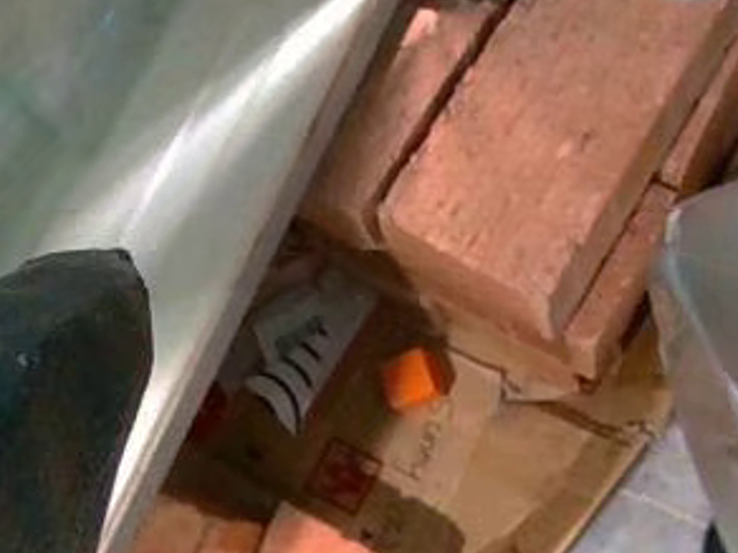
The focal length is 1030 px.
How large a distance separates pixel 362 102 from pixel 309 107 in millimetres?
50

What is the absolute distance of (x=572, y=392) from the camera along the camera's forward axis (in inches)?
23.27

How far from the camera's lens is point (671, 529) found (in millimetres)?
592

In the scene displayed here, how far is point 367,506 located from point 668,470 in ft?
0.586

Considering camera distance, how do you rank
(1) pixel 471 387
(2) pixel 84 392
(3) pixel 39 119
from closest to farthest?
(2) pixel 84 392
(3) pixel 39 119
(1) pixel 471 387

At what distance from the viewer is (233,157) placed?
44.7cm

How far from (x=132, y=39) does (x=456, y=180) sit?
16.1cm

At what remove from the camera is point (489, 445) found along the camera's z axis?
23.77 inches

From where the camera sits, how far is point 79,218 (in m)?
0.455

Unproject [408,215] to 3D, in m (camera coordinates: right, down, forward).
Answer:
(0.019, -0.028, 0.471)

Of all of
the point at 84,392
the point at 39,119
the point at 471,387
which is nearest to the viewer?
the point at 84,392

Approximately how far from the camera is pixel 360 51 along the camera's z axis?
0.454 meters

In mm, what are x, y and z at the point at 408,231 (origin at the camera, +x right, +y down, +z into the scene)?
(19, -21, 475)

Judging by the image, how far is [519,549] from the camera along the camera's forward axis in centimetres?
56.6

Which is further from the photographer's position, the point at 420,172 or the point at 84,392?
the point at 420,172

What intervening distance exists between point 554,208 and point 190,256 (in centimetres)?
15.9

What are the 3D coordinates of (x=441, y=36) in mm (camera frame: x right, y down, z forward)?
(35, -114, 483)

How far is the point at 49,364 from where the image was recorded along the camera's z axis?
0.075 meters

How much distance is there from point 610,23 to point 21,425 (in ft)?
1.420

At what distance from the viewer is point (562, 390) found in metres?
0.596

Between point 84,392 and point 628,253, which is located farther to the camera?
point 628,253

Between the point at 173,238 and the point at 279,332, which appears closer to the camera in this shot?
the point at 173,238

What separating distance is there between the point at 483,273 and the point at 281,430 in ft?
0.707
